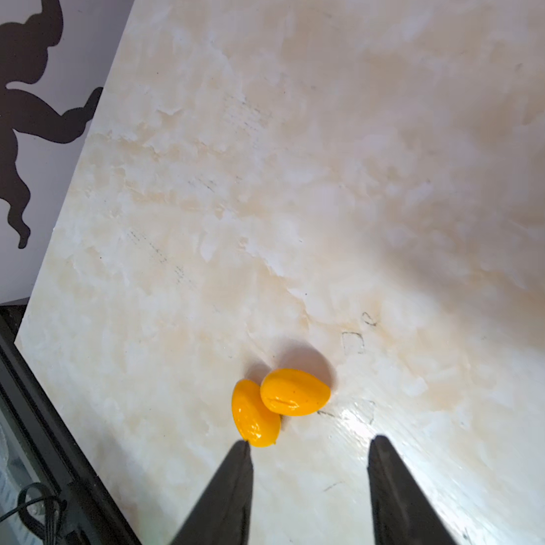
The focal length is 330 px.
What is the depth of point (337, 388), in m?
0.188
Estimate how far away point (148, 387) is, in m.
0.255
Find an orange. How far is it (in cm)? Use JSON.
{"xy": [258, 423], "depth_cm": 18.6}
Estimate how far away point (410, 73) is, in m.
0.174
